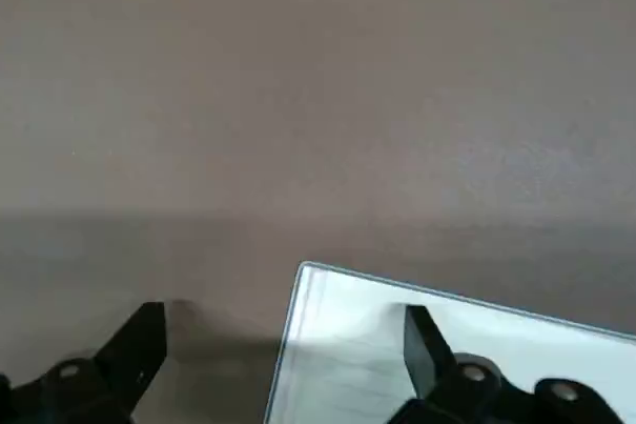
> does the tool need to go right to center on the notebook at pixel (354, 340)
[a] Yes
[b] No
[a]
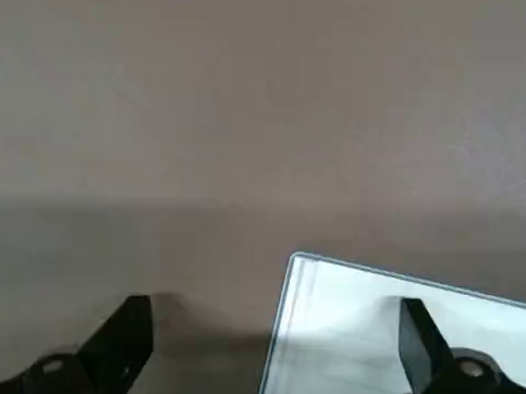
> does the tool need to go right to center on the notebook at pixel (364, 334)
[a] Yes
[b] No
[a]
